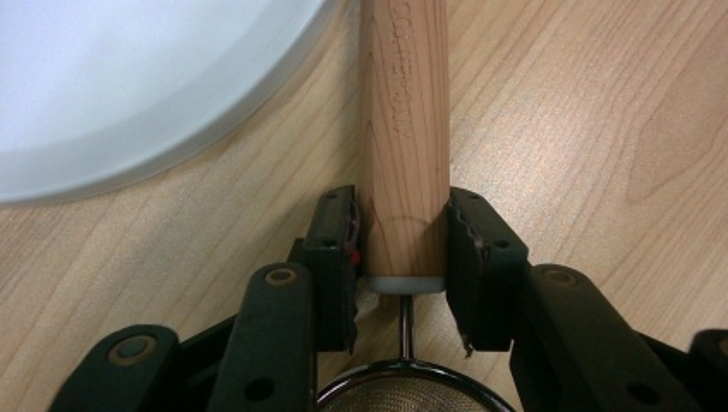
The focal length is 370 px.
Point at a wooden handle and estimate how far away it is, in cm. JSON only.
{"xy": [402, 59], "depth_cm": 8.6}
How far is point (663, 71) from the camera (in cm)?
12.0
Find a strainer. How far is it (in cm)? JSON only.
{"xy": [406, 383], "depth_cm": 8.5}
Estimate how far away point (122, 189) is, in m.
0.11
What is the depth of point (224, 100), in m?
0.10
